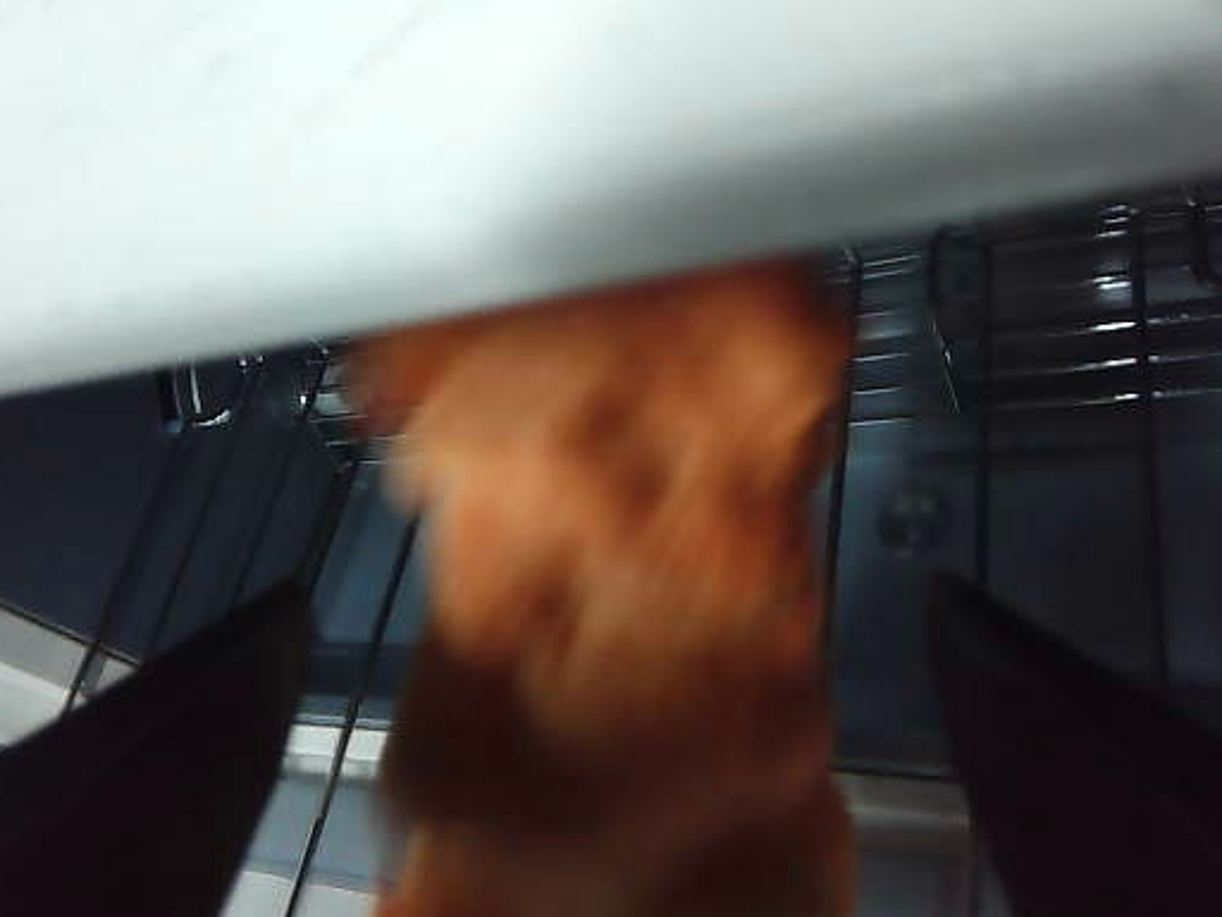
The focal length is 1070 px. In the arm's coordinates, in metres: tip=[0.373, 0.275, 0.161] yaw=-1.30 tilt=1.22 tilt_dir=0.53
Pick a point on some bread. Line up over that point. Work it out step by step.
Bread: pixel (619, 497)
Spot straight below the gripper: (624, 611)
Offset right in the picture ≈ 0.017 m
Offset up in the picture ≈ -0.008 m (measured parallel to the ground, though from here the point appears above the landing spot)
Picture right, in the arm's axes = (cos(yaw), sin(yaw)) = (cos(-1.30), sin(-1.30)) = (0.267, -0.964)
Picture up, in the arm's axes = (-sin(yaw), cos(yaw)) = (0.964, 0.267)
Move = offset right × picture right + offset up × picture up = 0.017 × (0.267, -0.964) + (-0.008) × (0.964, 0.267) = (-0.003, -0.019) m
New position = tip + move = (0.373, 0.275) + (-0.003, -0.019) = (0.370, 0.256) m
Distance to move = √((-0.003)² + (-0.019)²) = 0.019 m
Lined up already (within 0.02 m)? 0.019 < 0.02, so yes
